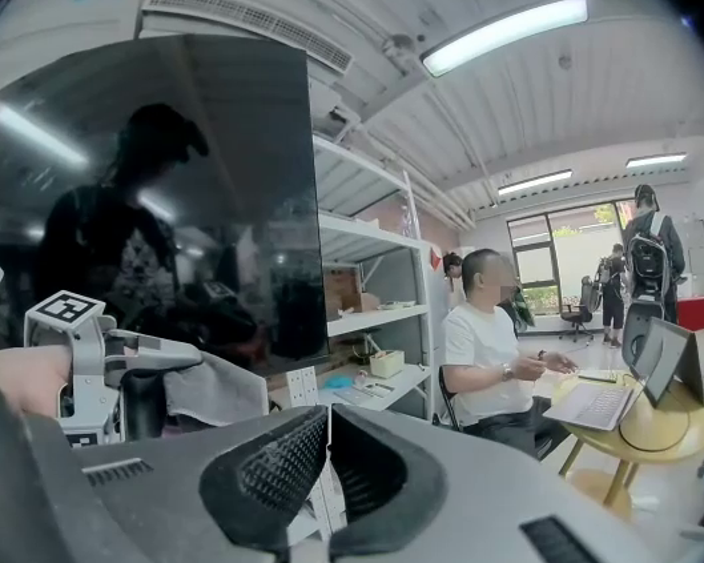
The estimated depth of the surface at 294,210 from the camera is 13 inches.
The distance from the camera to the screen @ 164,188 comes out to 8 inches.
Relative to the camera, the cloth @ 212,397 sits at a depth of 7 inches.
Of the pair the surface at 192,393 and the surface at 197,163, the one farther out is the surface at 197,163.
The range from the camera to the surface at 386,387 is 42 inches.
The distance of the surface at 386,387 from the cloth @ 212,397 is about 43 inches.
